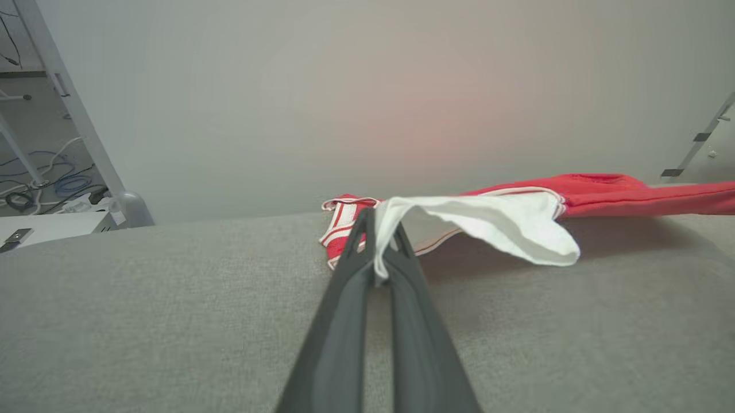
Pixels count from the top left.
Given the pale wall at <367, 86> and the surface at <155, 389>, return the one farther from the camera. pale wall at <367, 86>
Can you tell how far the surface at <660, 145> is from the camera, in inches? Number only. 22.5
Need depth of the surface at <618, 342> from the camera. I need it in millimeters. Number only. 191
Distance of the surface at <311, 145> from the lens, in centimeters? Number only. 49.2
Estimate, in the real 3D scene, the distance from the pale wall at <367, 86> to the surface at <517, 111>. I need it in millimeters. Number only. 271
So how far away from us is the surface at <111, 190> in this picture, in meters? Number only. 0.506
